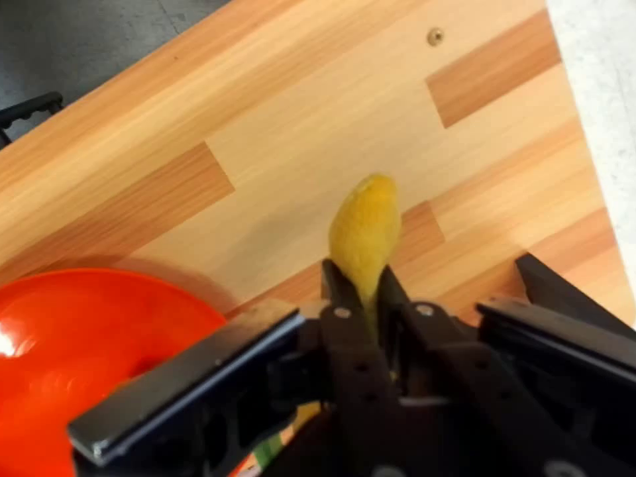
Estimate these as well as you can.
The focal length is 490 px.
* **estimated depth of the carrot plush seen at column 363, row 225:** 159 millimetres
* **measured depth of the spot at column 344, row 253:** 159 millimetres
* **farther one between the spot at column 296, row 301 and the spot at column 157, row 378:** the spot at column 296, row 301
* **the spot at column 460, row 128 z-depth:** 257 millimetres
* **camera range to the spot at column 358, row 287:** 152 millimetres
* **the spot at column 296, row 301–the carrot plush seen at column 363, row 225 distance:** 132 millimetres
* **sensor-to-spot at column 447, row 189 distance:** 270 millimetres
